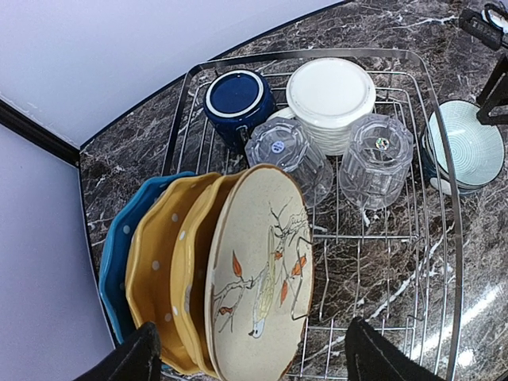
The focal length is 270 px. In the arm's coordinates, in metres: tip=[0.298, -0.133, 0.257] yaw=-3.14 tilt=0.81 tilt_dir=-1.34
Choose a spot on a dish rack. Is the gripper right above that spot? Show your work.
Dish rack: at (389, 263)
Spot straight below the gripper: (297, 305)
Offset right in the picture ≈ 0.116 m
Offset up in the picture ≈ 0.039 m
Picture right, in the arm's axes = (cos(yaw), sin(yaw)) = (cos(-3.14), sin(-3.14)) = (-1.000, -0.002)
Picture up, in the arm's axes = (-sin(yaw), cos(yaw)) = (0.002, -1.000)
Move = offset right × picture right + offset up × picture up = 0.116 × (-1.000, -0.002) + 0.039 × (0.002, -1.000) = (-0.116, -0.039) m
Target = tip + move = (0.298, -0.133) + (-0.116, -0.039) = (0.182, -0.172) m
Distance to move = √((-0.116)² + (-0.039)²) = 0.122 m
Lined up (within 0.02 m)? 0.122 ≥ 0.02, so no
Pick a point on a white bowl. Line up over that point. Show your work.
White bowl: at (477, 146)
Spot straight below the gripper: (297, 305)
Offset right in the picture ≈ 0.258 m
Offset up in the picture ≈ 0.163 m
Picture right, in the arm's axes = (cos(yaw), sin(yaw)) = (cos(-3.14), sin(-3.14)) = (-1.000, -0.002)
Picture up, in the arm's axes = (-sin(yaw), cos(yaw)) = (0.002, -1.000)
Move = offset right × picture right + offset up × picture up = 0.258 × (-1.000, -0.002) + 0.163 × (0.002, -1.000) = (-0.258, -0.164) m
Target = tip + move = (0.298, -0.133) + (-0.258, -0.164) = (0.040, -0.297) m
Distance to move = √((-0.258)² + (-0.164)²) = 0.306 m
Already lined up (within 0.02 m)? 0.306 ≥ 0.02, so no
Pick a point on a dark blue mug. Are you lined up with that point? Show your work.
Dark blue mug: at (239, 102)
Spot straight below the gripper: (297, 305)
Offset right in the picture ≈ -0.044 m
Offset up in the picture ≈ 0.219 m
Picture right, in the arm's axes = (cos(yaw), sin(yaw)) = (cos(-3.14), sin(-3.14)) = (-1.000, -0.002)
Picture up, in the arm's axes = (-sin(yaw), cos(yaw)) = (0.002, -1.000)
Move = offset right × picture right + offset up × picture up = -0.044 × (-1.000, -0.002) + 0.219 × (0.002, -1.000) = (0.044, -0.219) m
Target = tip + move = (0.298, -0.133) + (0.044, -0.219) = (0.342, -0.352) m
Distance to move = √(0.044² + (-0.219)²) = 0.223 m
Lined up (within 0.02 m)? 0.223 ≥ 0.02, so no
